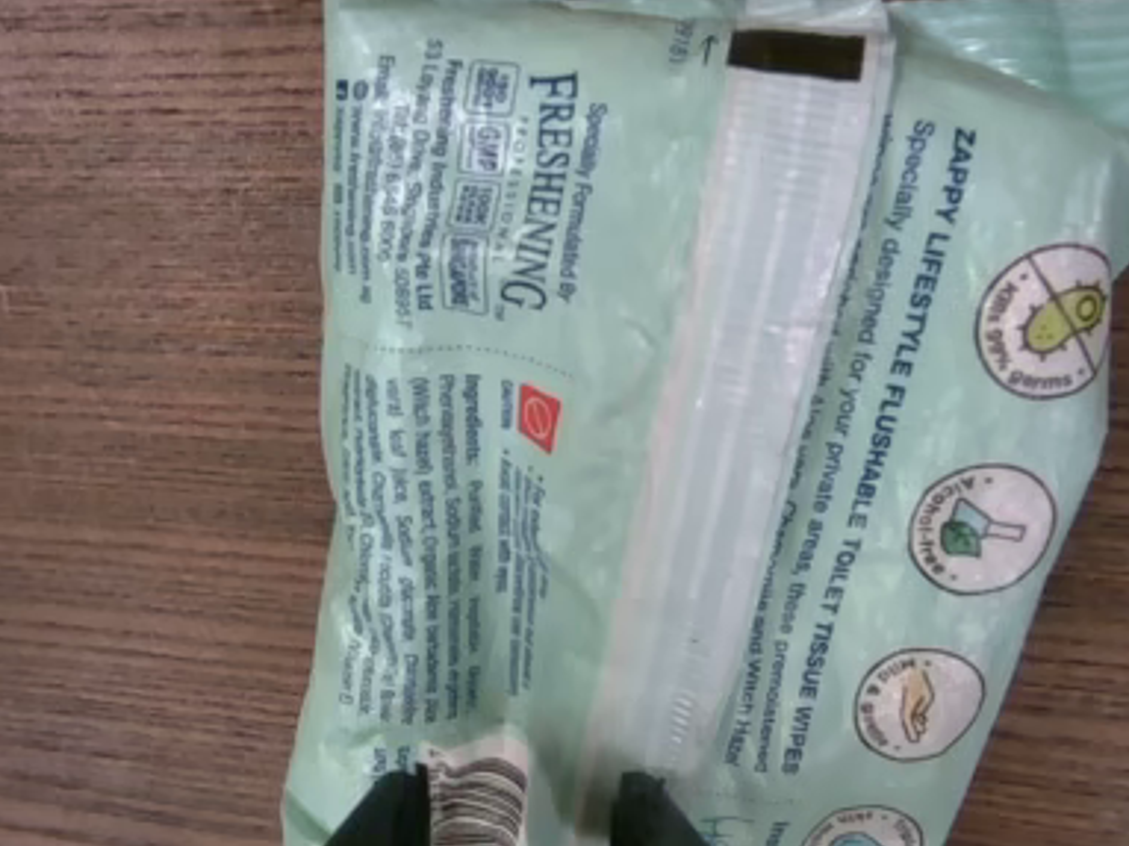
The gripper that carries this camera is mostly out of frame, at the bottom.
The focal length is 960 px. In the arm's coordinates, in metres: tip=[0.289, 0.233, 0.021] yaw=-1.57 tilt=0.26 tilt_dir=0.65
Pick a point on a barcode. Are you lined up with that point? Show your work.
Barcode: at (479, 791)
Spot straight below the gripper: (529, 773)
Offset right in the picture ≈ -0.006 m
Offset up in the picture ≈ -0.004 m
Picture right, in the arm's axes = (cos(yaw), sin(yaw)) = (cos(-1.57), sin(-1.57)) = (0.001, -1.000)
Picture up, in the arm's axes = (-sin(yaw), cos(yaw)) = (1.000, 0.001)
Move = offset right · picture right + offset up · picture up = -0.006 · (0.001, -1.000) + (-0.004) · (1.000, 0.001) = (-0.004, 0.006) m
New position = tip + move = (0.289, 0.233) + (-0.004, 0.006) = (0.285, 0.239) m
Length of the move = √((-0.004)² + 0.006²) = 0.007 m
Lined up (within 0.02 m)? 0.007 < 0.02, so yes
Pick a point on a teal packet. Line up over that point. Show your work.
Teal packet: at (741, 219)
Spot straight below the gripper: (529, 773)
Offset right in the picture ≈ 0.019 m
Offset up in the picture ≈ 0.057 m
Picture right, in the arm's axes = (cos(yaw), sin(yaw)) = (cos(-1.57), sin(-1.57)) = (0.001, -1.000)
Picture up, in the arm's axes = (-sin(yaw), cos(yaw)) = (1.000, 0.001)
Move = offset right · picture right + offset up · picture up = 0.019 · (0.001, -1.000) + 0.057 · (1.000, 0.001) = (0.057, -0.019) m
New position = tip + move = (0.289, 0.233) + (0.057, -0.019) = (0.346, 0.214) m
Length of the move = √(0.057² + (-0.019)²) = 0.060 m
Lined up before the move (within 0.02 m)? 0.060 ≥ 0.02, so no
